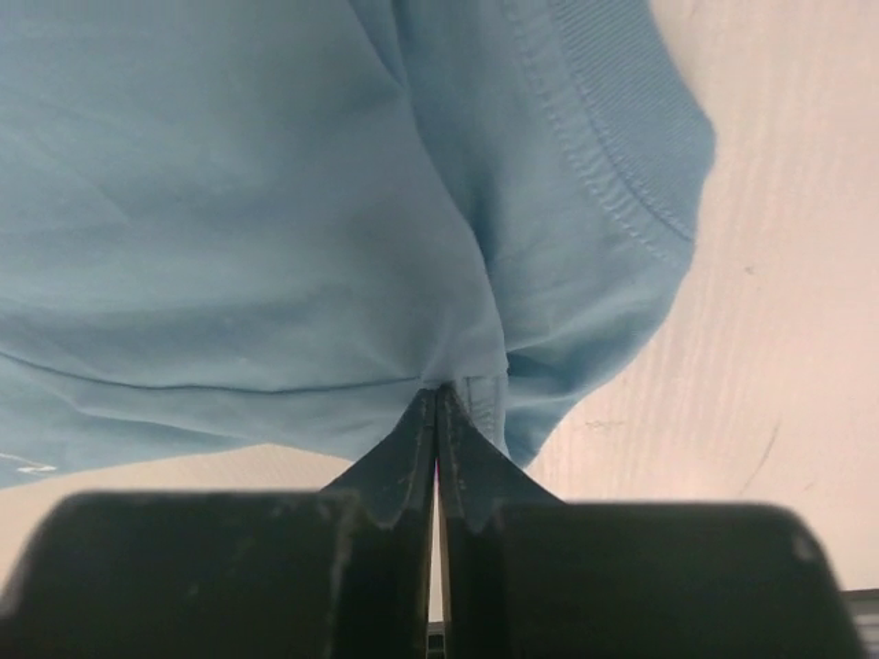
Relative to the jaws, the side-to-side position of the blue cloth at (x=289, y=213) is 3.5 cm to the left.
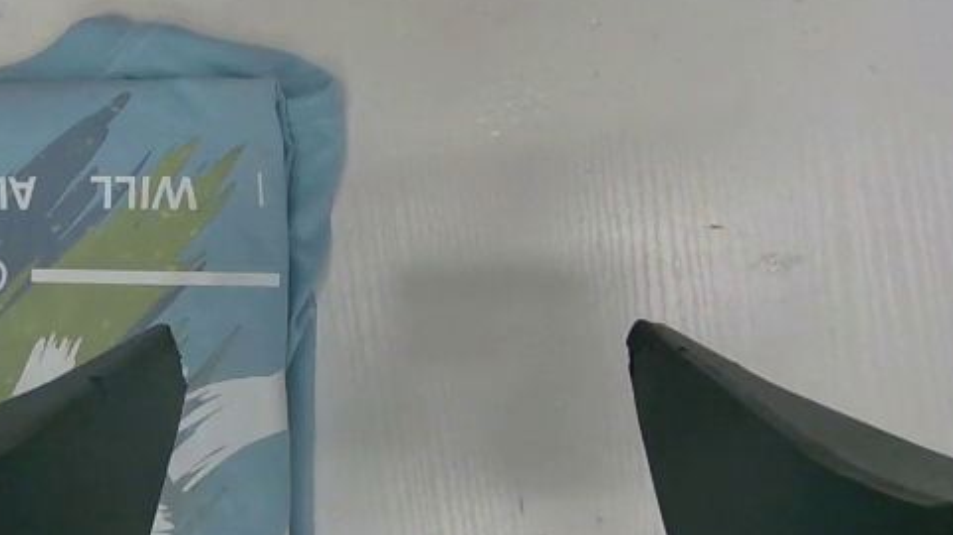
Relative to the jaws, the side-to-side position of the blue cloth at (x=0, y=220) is 15.3 cm to the left.
